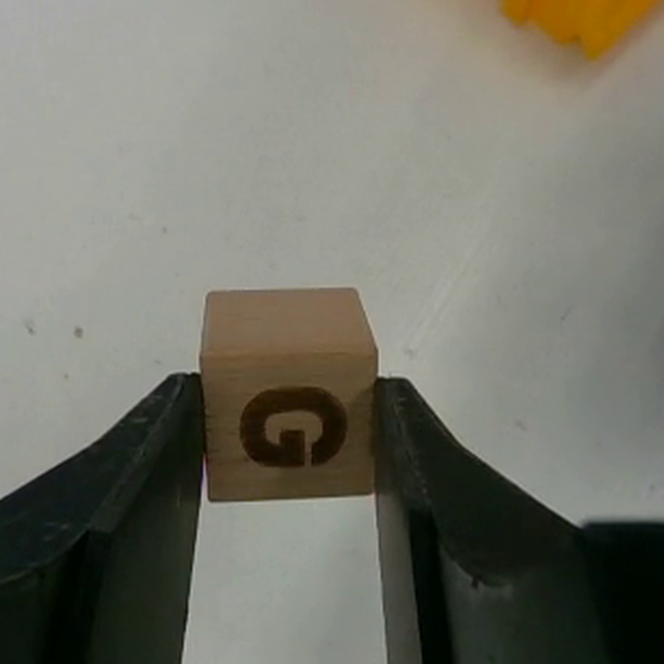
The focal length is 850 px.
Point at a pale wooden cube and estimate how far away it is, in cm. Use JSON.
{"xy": [288, 394], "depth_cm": 14.8}
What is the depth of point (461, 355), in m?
0.43
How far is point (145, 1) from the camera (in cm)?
50.7
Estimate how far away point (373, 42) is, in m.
0.49
